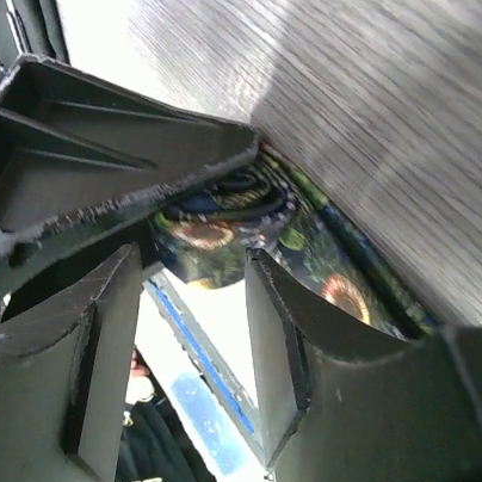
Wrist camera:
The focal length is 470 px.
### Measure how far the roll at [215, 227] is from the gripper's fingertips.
13 millimetres

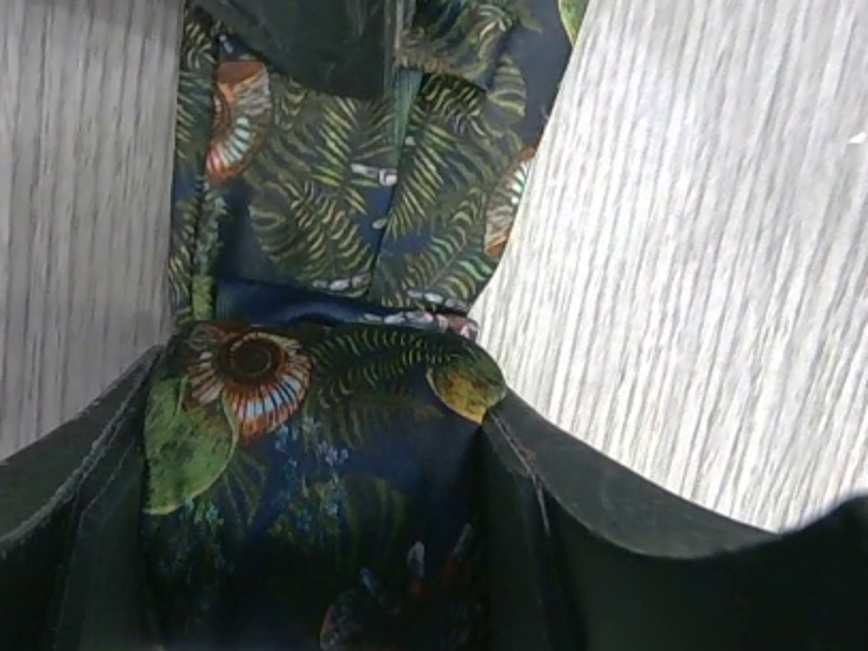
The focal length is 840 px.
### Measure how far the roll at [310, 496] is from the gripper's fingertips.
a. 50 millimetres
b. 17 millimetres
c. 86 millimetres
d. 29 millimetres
a

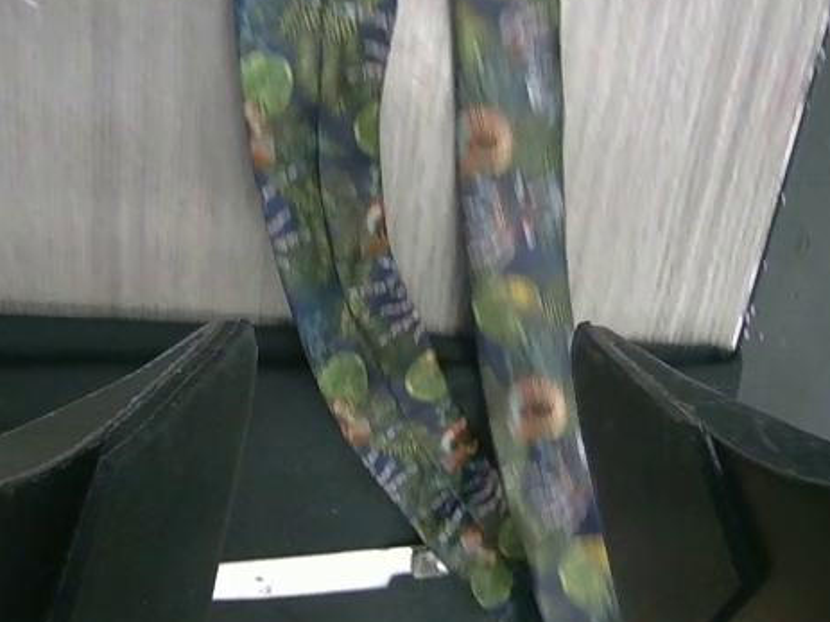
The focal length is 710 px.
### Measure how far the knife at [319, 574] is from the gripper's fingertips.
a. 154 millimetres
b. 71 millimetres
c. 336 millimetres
a

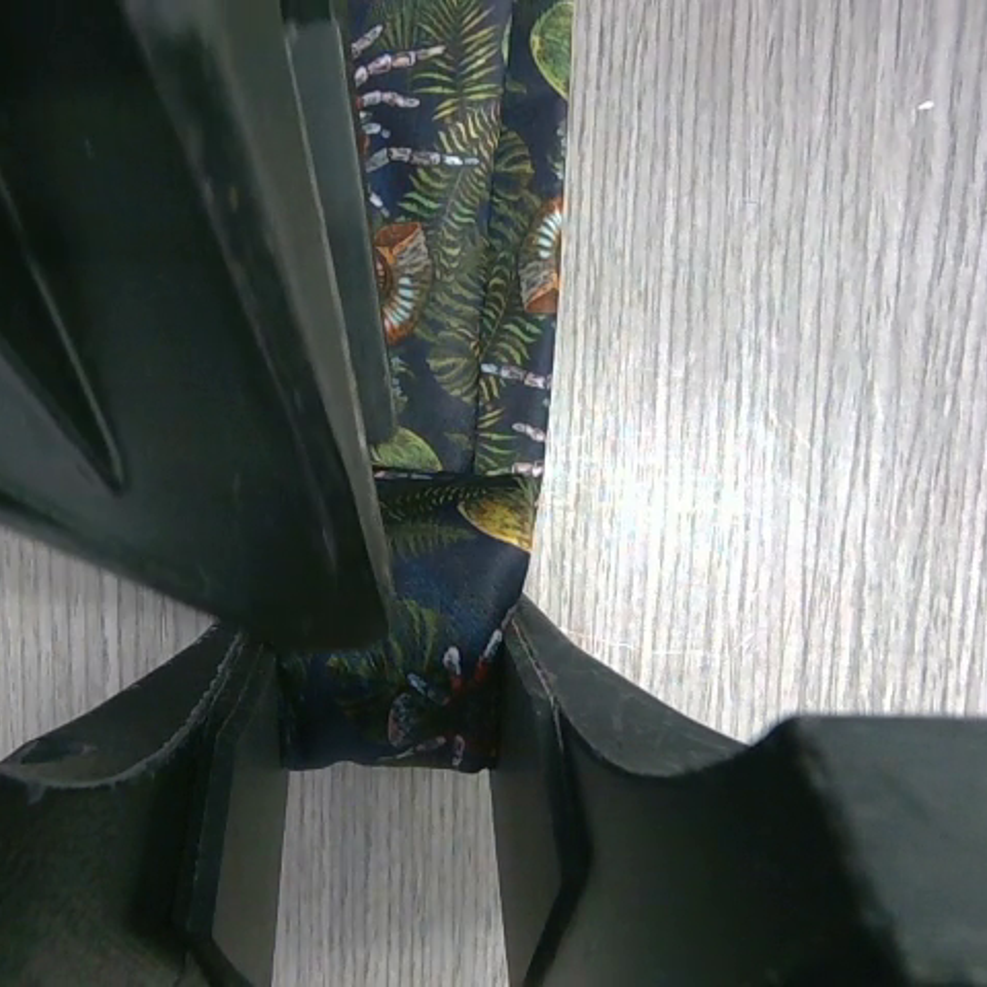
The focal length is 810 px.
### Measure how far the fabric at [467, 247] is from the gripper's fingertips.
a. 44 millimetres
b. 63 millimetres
b

